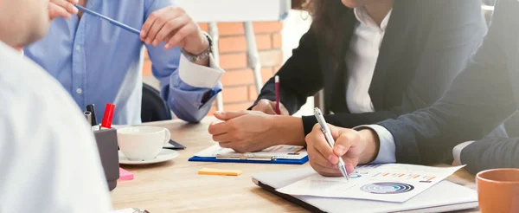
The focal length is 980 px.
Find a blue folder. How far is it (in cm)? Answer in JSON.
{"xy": [251, 161], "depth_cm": 174.0}
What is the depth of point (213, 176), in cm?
163.4
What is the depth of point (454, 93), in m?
1.724
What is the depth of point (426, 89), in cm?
194.0
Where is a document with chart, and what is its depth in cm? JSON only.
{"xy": [374, 183], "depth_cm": 147.9}
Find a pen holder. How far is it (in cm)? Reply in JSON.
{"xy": [108, 155], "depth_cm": 152.9}
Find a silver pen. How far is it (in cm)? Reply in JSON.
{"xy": [329, 139], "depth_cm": 156.8}
